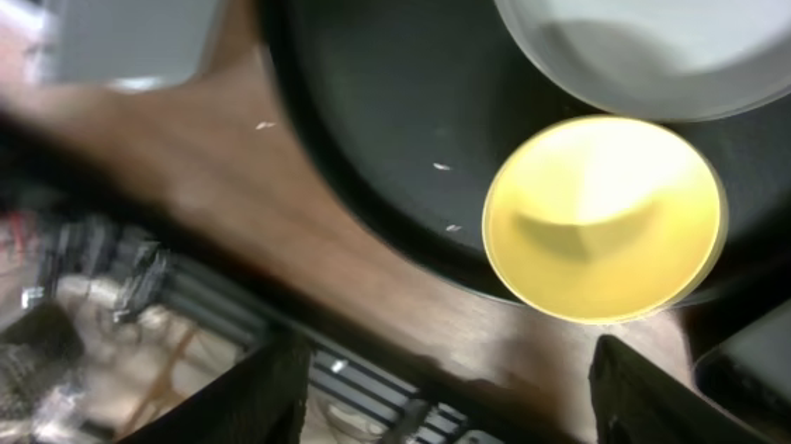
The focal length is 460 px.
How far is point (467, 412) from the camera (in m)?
0.362
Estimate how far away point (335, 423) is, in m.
0.374
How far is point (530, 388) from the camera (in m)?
0.357
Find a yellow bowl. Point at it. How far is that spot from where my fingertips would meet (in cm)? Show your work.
Where the fingertips would meet: pixel (444, 357), depth ≈ 9.5 cm
Yellow bowl: pixel (604, 225), depth ≈ 28.2 cm
Ahead = object depth − fingertip depth = 28.2 − 9.5 = 18.7 cm
Right of the fingertips ≈ 9.9 cm
Down from the fingertips ≈ -1.3 cm
Total distance = √(ahead² + right² + down²) = √(18.7² + 9.9² + (-1.3)²) = 21.2 cm
